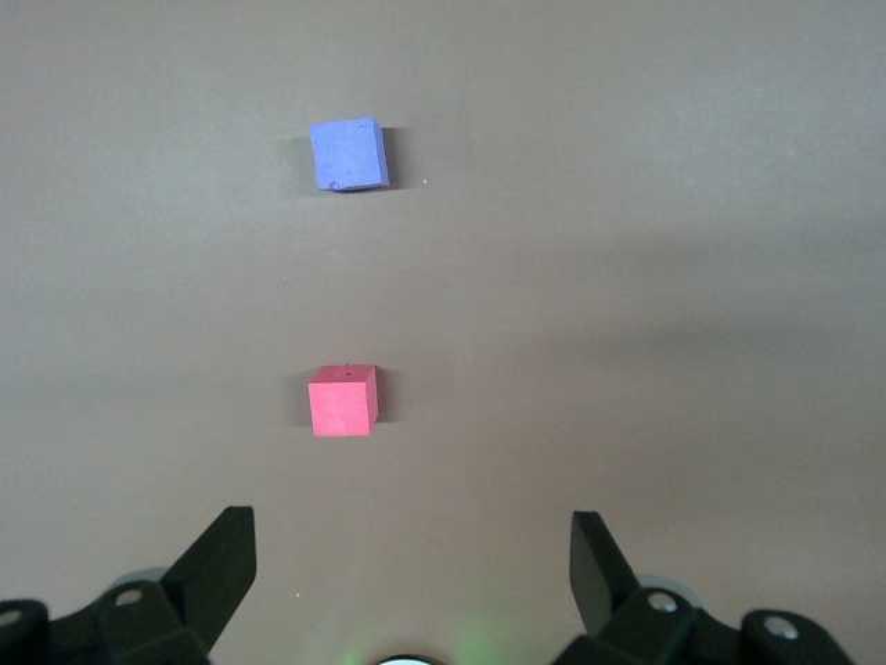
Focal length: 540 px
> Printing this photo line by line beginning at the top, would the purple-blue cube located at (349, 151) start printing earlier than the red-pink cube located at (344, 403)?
yes
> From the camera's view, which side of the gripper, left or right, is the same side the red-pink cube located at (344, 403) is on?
left
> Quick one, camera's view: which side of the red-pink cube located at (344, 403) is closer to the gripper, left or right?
right
